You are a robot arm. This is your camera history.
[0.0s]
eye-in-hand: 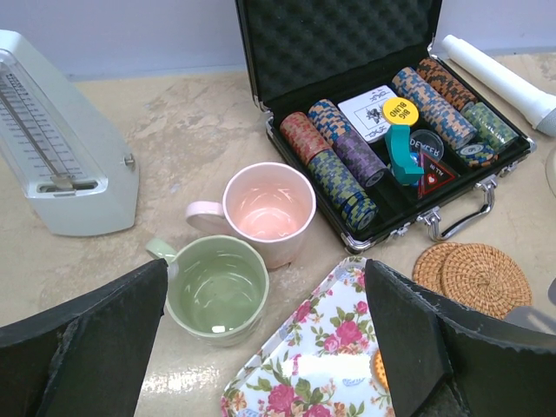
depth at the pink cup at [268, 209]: 0.401 m
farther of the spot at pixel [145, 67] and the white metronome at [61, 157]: The spot at pixel [145, 67]
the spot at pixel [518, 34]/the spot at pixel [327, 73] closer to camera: The spot at pixel [327, 73]
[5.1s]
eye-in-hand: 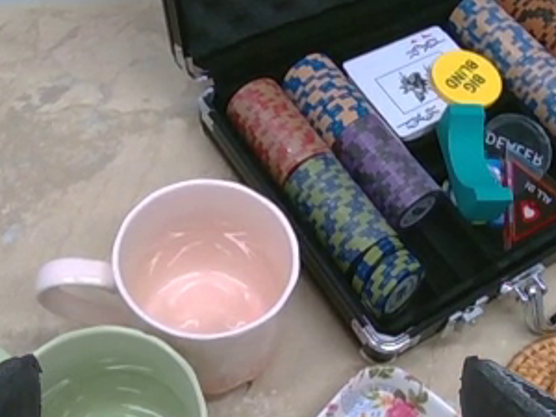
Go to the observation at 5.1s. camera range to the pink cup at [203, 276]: 0.419 m
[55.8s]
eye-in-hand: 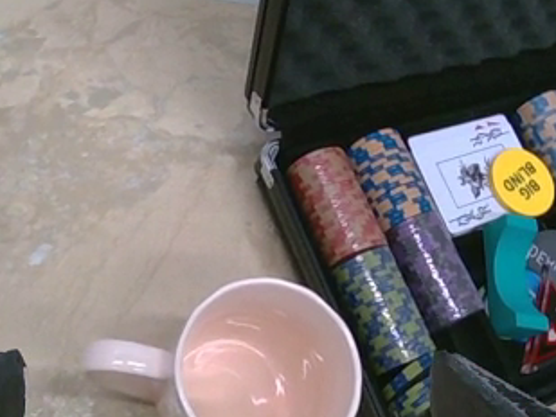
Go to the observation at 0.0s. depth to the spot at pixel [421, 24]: 0.490 m
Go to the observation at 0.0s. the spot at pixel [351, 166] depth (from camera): 0.408 m
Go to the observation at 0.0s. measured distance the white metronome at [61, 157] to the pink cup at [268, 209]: 0.213 m
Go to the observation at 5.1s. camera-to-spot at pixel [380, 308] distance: 0.397 m
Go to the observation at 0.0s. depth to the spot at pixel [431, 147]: 0.443 m
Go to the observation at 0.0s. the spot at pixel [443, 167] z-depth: 0.434 m
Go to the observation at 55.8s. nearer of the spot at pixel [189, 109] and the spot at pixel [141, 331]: The spot at pixel [141, 331]
